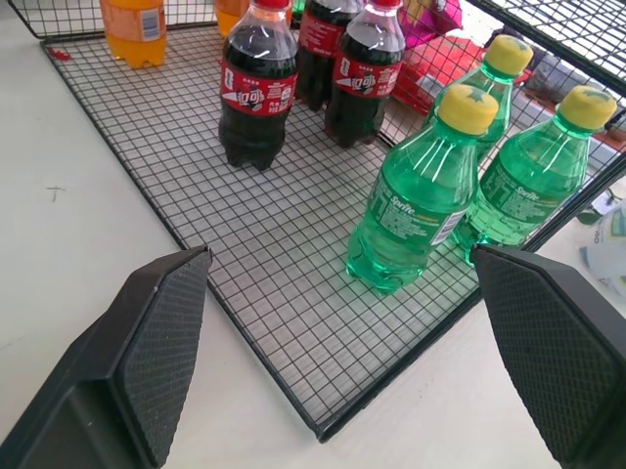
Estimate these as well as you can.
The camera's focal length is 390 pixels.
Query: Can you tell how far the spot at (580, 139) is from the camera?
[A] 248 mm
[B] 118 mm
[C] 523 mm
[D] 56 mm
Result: [A] 248 mm
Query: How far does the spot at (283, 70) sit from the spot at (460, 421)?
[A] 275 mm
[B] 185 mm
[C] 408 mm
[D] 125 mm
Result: [A] 275 mm
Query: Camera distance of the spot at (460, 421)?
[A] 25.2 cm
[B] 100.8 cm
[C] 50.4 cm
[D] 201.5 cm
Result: [A] 25.2 cm
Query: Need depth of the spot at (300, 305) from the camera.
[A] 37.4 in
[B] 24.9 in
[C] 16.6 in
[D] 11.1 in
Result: [D] 11.1 in
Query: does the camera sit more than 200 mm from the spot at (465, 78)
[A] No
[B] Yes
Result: [B] Yes
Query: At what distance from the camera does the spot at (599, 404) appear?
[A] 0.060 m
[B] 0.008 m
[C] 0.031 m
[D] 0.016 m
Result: [A] 0.060 m
